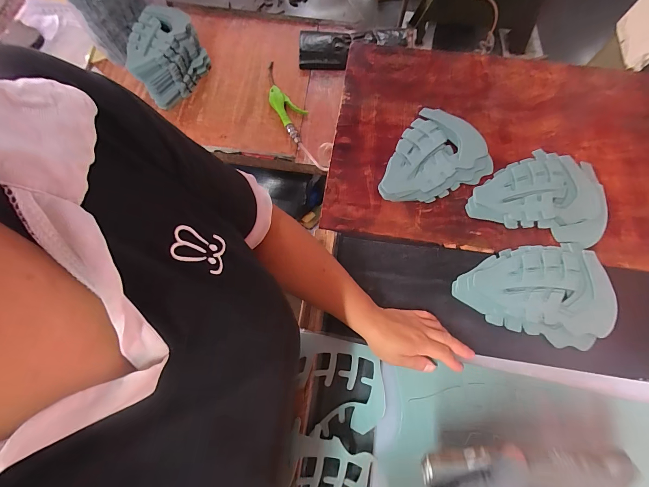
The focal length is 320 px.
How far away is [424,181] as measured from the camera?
0.53m

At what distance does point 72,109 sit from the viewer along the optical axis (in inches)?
6.25

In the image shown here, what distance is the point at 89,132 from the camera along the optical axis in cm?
16.4

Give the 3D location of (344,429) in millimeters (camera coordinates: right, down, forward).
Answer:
(27, 249, 426)

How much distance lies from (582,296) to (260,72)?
89.7 cm

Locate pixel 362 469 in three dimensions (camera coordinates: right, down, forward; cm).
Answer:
(4.7, 28.1, 39.3)

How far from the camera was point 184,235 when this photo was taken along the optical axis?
0.679ft

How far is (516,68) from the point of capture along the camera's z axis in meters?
0.61

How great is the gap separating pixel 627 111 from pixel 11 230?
872 millimetres

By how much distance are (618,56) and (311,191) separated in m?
0.96

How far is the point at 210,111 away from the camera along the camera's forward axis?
883 mm

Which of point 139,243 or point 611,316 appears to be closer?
point 139,243

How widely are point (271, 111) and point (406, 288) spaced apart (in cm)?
61.3

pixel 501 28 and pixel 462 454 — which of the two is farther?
pixel 501 28

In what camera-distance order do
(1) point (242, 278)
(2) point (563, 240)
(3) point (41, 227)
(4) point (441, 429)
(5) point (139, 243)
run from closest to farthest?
(3) point (41, 227) < (5) point (139, 243) < (1) point (242, 278) < (4) point (441, 429) < (2) point (563, 240)

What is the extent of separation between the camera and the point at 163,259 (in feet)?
0.64

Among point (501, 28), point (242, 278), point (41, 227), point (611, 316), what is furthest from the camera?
point (501, 28)

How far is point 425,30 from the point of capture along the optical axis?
1760mm

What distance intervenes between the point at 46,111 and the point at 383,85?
57.8 centimetres

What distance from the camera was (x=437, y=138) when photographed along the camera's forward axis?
55.8 centimetres

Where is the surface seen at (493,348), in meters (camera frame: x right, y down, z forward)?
(0.247, 0.154, 0.461)

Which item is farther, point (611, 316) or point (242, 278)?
point (611, 316)

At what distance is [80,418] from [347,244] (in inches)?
15.48
